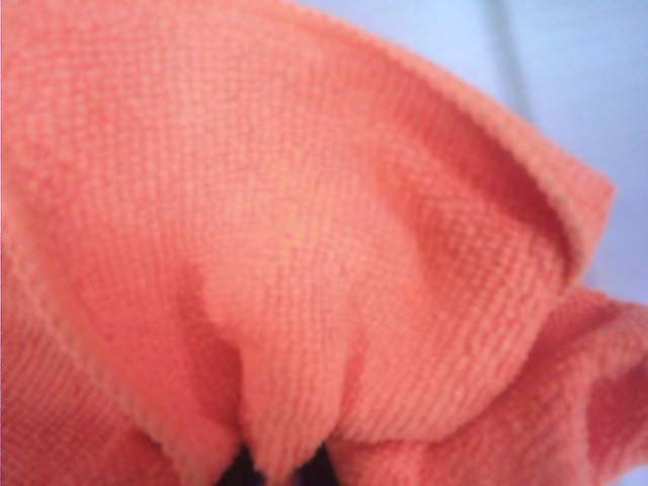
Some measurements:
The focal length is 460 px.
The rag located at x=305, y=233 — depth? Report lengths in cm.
8.5 centimetres.
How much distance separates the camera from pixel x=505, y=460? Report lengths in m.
0.089 metres.
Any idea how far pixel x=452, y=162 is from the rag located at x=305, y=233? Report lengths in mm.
32 millimetres.
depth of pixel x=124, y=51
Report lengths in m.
0.080 metres.
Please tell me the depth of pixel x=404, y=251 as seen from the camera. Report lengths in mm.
90 millimetres.
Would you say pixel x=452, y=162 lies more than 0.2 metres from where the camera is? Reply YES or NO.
NO.
